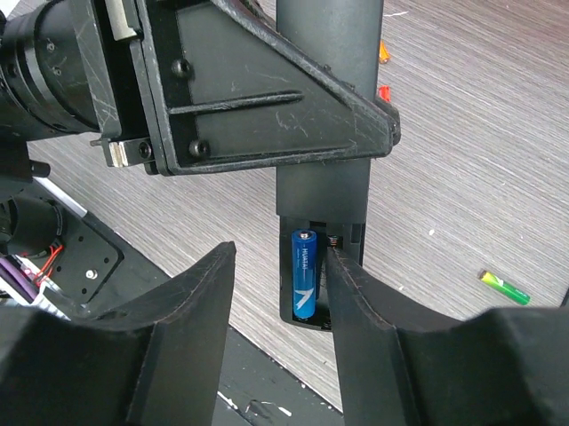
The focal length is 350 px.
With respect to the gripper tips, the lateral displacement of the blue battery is 0.011 meters right.
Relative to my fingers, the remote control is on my right.
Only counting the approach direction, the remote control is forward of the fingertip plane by 0.014 meters.
